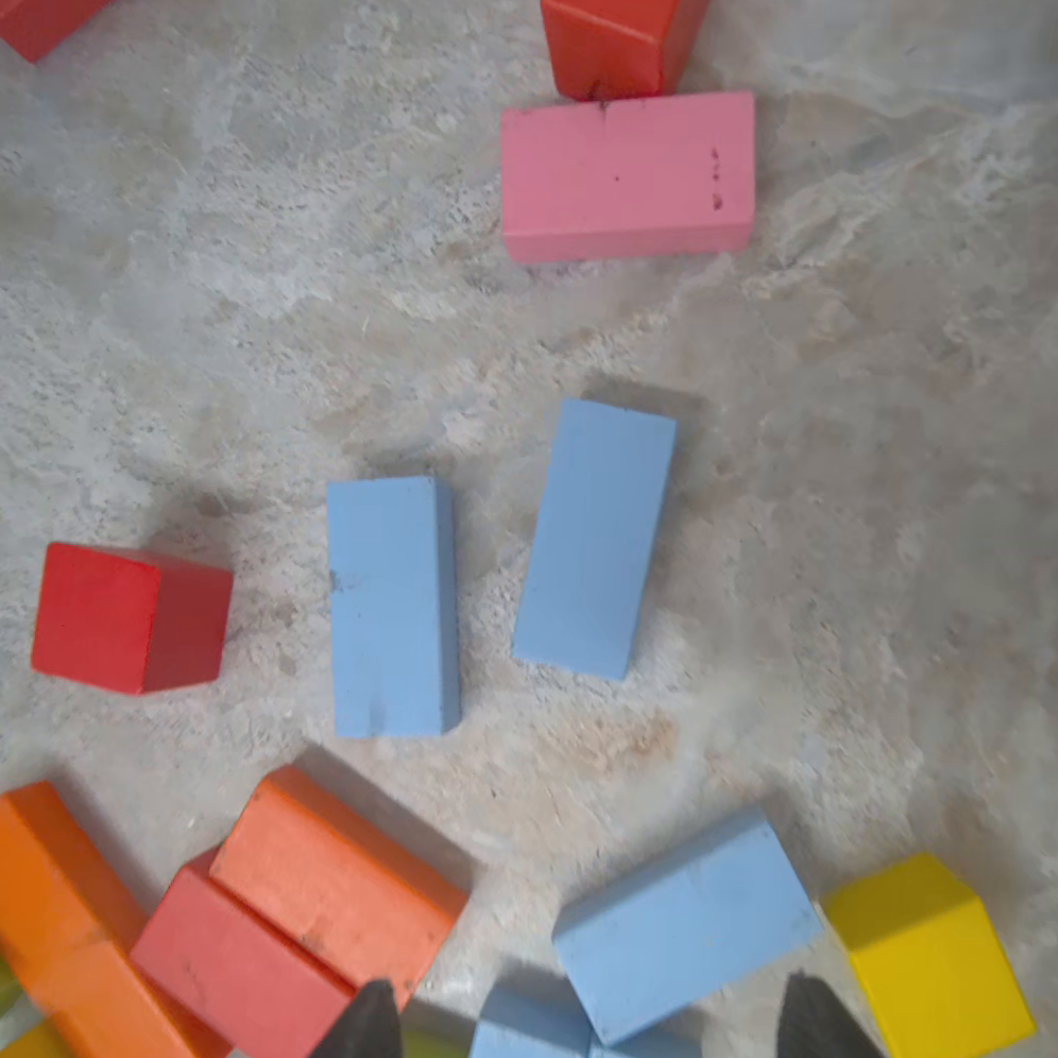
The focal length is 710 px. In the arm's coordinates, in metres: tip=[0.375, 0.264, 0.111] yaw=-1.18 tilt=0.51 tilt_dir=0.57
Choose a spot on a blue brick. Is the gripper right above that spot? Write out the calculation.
Blue brick: at (687, 921)
Spot straight below the gripper: (632, 816)
Error right in the image ≈ 0.014 m
Error up in the image ≈ -0.020 m
Image right, in the arm's axes = (cos(yaw), sin(yaw)) = (cos(-1.18), sin(-1.18)) = (0.381, -0.925)
Image up, in the arm's axes = (-sin(yaw), cos(yaw)) = (0.925, 0.381)
Move = error right × image right + error up × image up = 0.014 × (0.381, -0.925) + (-0.020) × (0.925, 0.381) = (-0.013, -0.021) m
Target = tip + move = (0.375, 0.264) + (-0.013, -0.021) = (0.362, 0.243) m
Distance to move = √((-0.013)² + (-0.021)²) = 0.025 m
Lined up (within 0.02 m)? 0.025 ≥ 0.02, so no
